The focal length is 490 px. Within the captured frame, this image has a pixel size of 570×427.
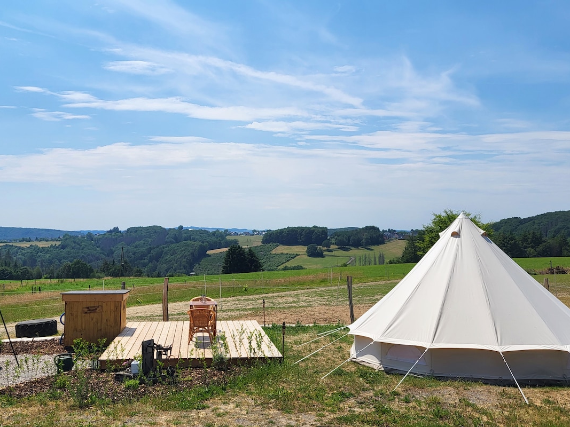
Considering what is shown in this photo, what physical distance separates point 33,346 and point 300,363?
5.84 metres

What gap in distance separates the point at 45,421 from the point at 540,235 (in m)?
75.2

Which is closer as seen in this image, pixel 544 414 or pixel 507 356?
pixel 544 414

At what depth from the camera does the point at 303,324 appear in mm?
14398

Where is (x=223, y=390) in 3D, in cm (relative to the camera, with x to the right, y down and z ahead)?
(-91, 263, 721)

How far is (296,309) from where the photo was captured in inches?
728

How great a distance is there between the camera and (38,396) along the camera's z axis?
674cm

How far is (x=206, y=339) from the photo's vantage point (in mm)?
10036

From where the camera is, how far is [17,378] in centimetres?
786

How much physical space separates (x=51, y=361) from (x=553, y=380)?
8.70m

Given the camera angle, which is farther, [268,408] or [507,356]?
[507,356]

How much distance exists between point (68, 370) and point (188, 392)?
250 cm

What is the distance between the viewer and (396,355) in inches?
334

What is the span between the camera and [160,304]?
22.7 meters

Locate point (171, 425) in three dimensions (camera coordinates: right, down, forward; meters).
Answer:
(-1.33, 2.48, 5.73)

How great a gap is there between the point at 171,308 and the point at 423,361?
1438 cm

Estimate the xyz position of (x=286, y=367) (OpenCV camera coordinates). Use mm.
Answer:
(20, 2683, 8469)

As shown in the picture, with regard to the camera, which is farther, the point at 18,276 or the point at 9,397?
the point at 18,276

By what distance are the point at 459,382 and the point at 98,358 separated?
608 cm

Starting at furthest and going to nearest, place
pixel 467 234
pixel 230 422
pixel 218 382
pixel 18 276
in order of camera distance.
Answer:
pixel 18 276, pixel 467 234, pixel 218 382, pixel 230 422

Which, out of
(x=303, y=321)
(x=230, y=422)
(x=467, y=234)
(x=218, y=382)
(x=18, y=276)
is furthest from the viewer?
(x=18, y=276)

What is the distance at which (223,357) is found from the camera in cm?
840

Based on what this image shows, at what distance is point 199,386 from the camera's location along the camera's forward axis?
24.0 ft
